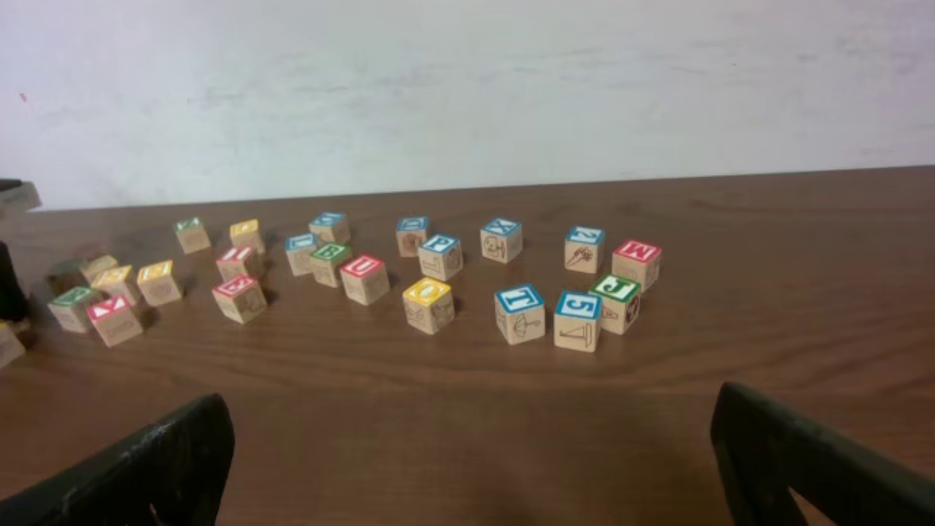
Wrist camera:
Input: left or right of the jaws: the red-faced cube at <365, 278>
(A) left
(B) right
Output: A
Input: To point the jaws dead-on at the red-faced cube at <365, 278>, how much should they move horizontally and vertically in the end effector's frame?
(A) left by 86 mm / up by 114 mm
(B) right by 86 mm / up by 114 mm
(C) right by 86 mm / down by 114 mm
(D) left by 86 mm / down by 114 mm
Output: D
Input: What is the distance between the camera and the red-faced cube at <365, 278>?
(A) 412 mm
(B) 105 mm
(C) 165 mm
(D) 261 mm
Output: A
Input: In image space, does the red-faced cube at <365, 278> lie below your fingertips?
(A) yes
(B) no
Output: B
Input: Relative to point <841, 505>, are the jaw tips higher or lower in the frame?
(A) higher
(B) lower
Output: A
